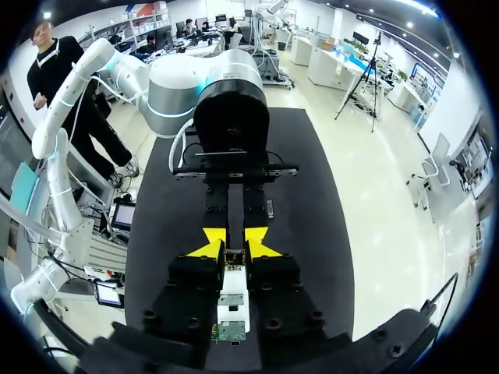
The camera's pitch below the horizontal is 61°.
